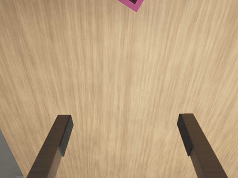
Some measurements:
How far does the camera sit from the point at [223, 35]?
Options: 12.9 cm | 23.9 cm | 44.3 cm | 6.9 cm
23.9 cm
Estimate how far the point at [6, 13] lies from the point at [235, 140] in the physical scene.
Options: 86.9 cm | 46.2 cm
46.2 cm
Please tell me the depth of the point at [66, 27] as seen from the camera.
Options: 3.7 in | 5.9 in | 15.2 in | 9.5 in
9.5 in
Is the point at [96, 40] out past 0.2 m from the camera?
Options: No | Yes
Yes
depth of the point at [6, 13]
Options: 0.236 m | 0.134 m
0.236 m
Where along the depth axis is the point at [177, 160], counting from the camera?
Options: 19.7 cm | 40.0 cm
40.0 cm
